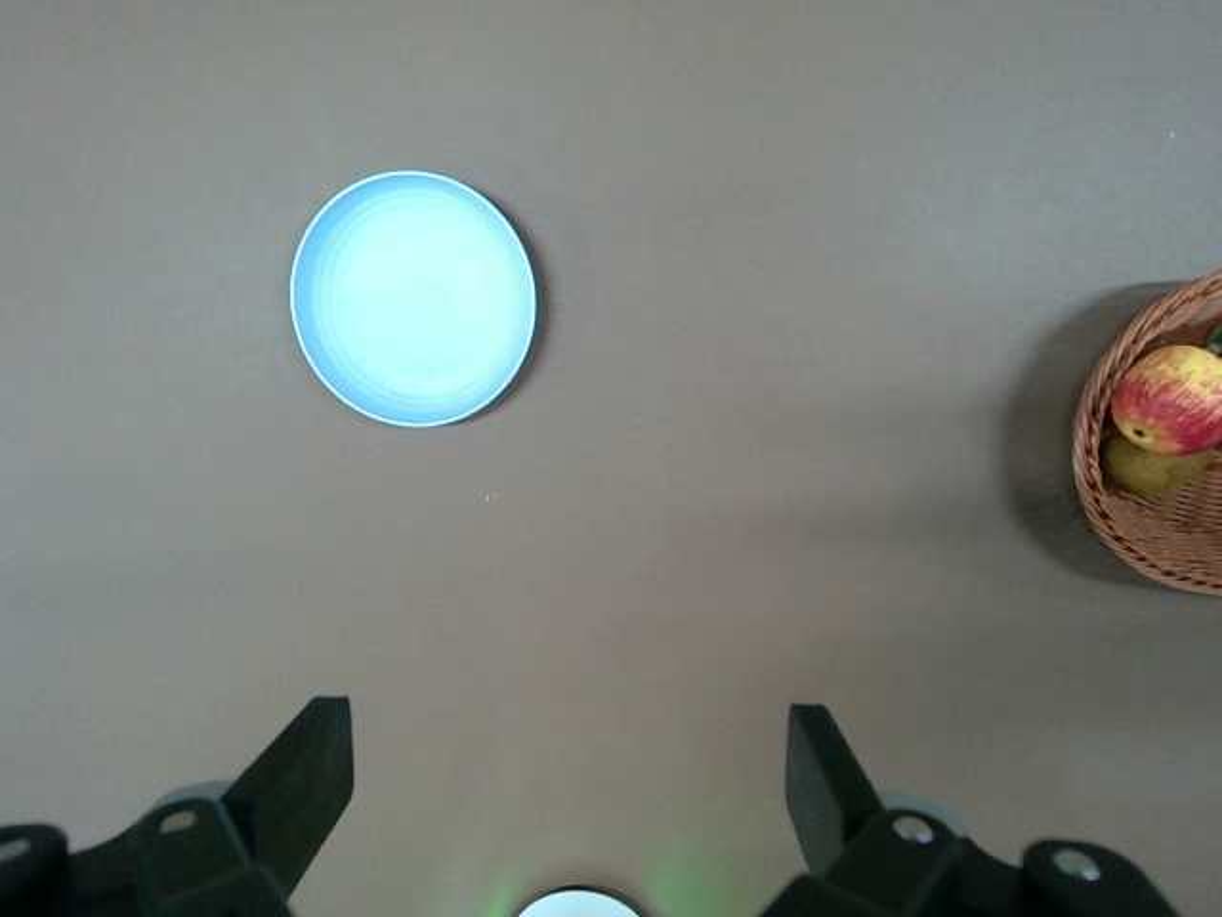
Query: Find the true width of the blue plate. [centimetres] A rough figure will do.
Result: about 20cm
Query: farther from camera: the apple or the blue plate?
Result: the blue plate
